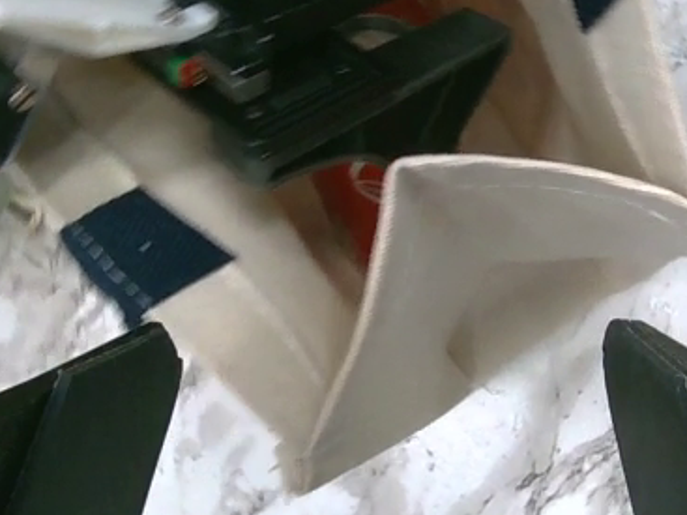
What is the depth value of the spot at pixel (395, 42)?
About 8.5 inches

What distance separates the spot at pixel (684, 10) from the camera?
About 14.5 inches

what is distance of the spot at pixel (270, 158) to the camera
About 7.2 inches

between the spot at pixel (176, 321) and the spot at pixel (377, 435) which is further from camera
The spot at pixel (377, 435)

